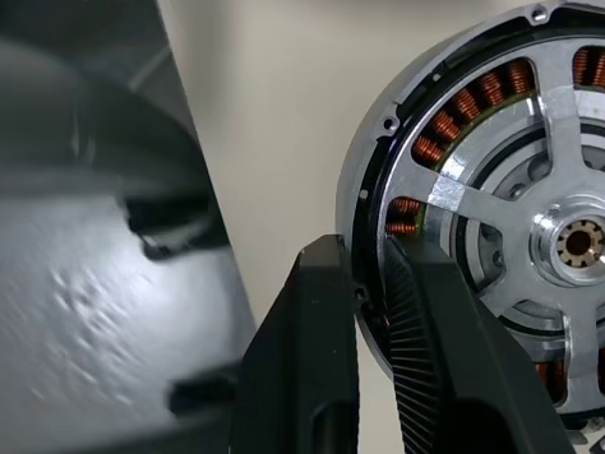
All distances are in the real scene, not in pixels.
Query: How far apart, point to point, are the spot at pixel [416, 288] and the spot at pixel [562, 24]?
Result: As the crow flies, the spot at pixel [416, 288] to the spot at pixel [562, 24] is 5.8 centimeters.
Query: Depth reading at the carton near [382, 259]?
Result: I don't see the carton anywhere in the frame.
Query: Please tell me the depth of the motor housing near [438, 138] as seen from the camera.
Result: The motor housing near [438, 138] has a depth from the camera of 9.2 centimeters.
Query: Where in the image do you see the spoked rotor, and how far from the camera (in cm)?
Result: [566, 248], 8.8 centimeters
